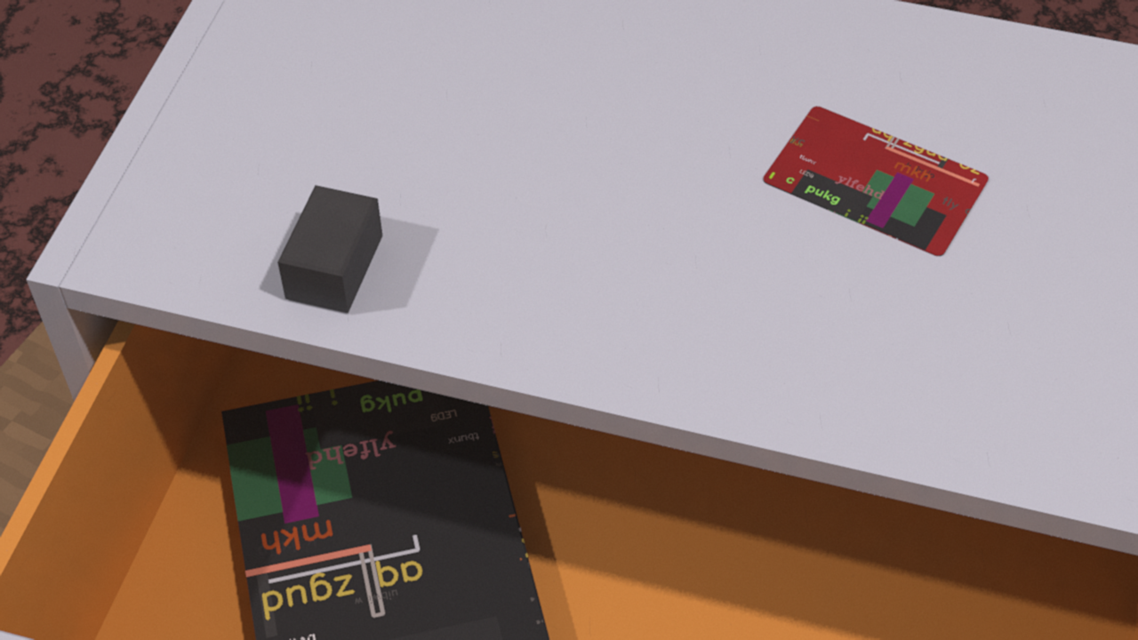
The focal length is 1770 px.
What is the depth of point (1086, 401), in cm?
70.6
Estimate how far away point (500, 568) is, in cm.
82.0
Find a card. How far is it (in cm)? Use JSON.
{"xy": [877, 180], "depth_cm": 77.6}
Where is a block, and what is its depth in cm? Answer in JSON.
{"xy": [331, 249], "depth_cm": 71.9}
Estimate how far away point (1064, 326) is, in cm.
72.8
